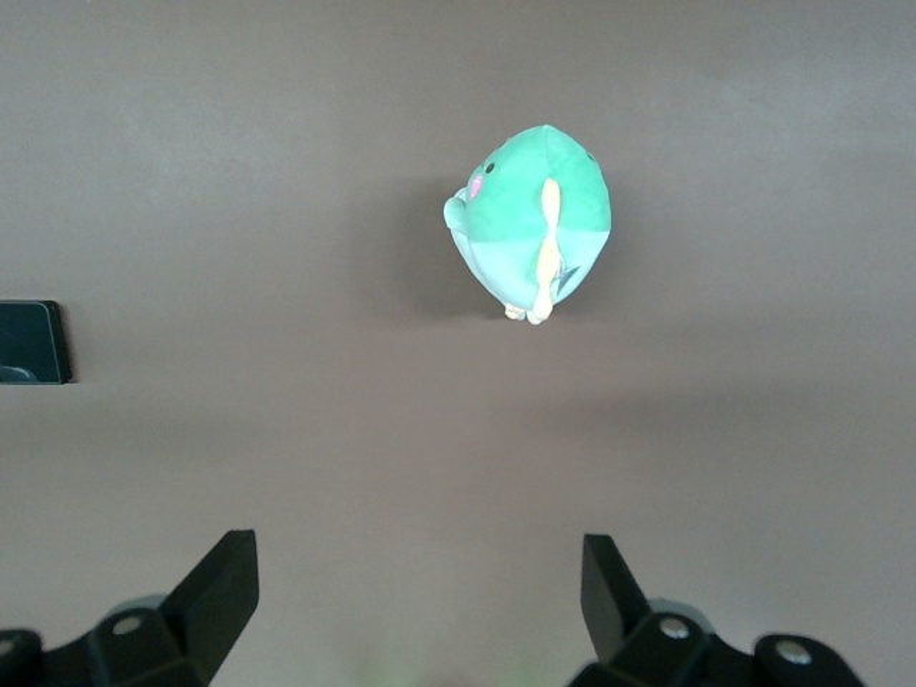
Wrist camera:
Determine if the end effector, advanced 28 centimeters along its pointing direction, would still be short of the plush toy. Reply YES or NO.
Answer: NO
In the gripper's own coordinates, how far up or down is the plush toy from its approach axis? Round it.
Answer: The plush toy is 12 centimeters up.
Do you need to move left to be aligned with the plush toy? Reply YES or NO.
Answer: NO
